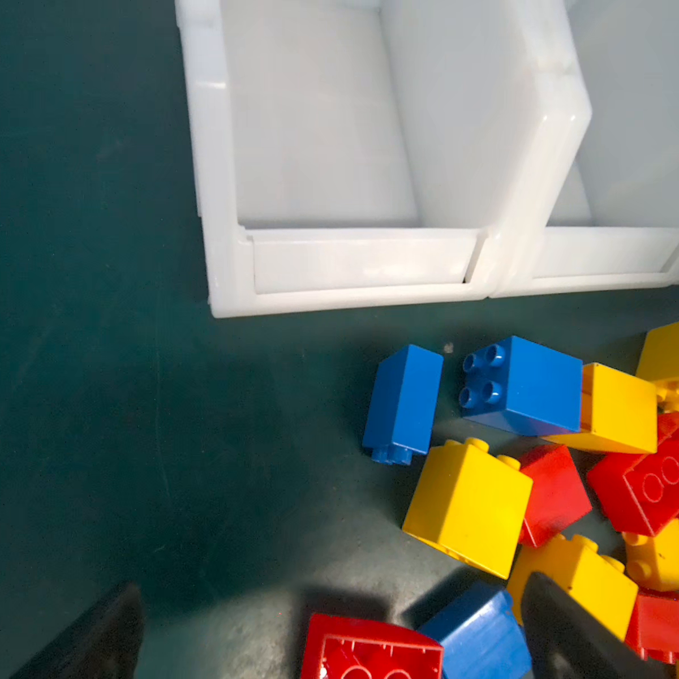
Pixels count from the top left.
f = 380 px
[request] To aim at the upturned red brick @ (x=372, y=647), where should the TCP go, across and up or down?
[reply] right by 16 mm, down by 64 mm
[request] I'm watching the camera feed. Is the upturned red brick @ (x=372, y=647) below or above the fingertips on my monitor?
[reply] below
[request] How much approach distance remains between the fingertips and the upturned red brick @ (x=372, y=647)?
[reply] 19 mm
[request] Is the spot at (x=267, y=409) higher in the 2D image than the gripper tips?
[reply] yes
